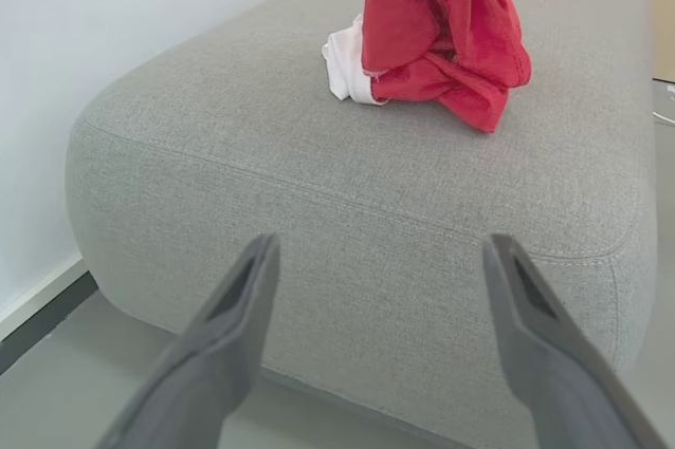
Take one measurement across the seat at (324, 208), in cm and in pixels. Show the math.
Actual span ≈ 53.1 cm
Edges: (68, 210), (656, 207)
Apparent span = √((656 − 68)² + (210 − 207)²) = 588 px
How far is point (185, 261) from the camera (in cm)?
45.6
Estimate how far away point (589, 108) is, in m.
0.477
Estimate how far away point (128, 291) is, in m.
0.510
